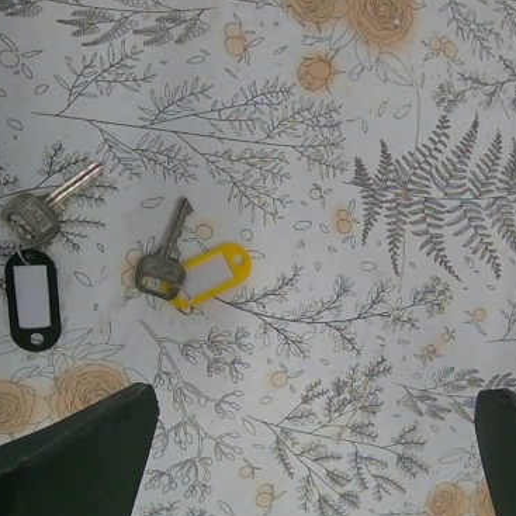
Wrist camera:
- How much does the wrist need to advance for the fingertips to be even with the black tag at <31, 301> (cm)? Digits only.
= 9
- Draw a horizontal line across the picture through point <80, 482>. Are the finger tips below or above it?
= above
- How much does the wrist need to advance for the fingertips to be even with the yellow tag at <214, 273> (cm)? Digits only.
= 12
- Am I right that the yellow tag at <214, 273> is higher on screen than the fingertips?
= yes
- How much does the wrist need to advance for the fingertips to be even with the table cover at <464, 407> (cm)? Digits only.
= 10
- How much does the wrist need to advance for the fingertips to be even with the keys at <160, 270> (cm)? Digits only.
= 12
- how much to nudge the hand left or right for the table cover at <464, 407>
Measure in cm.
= 9 right
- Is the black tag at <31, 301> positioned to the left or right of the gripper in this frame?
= left
